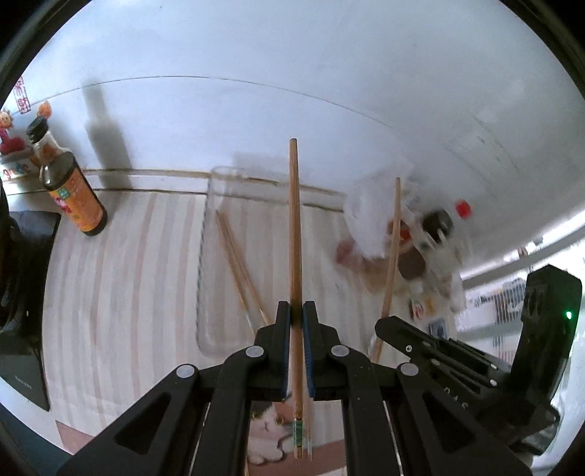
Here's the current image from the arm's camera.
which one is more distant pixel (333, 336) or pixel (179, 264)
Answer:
pixel (179, 264)
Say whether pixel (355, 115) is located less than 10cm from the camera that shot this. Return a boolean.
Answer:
false
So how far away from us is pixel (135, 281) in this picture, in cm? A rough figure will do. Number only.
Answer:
28
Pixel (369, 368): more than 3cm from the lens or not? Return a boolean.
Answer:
true
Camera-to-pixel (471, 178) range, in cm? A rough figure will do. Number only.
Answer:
36
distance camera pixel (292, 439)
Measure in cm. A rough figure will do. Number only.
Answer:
26
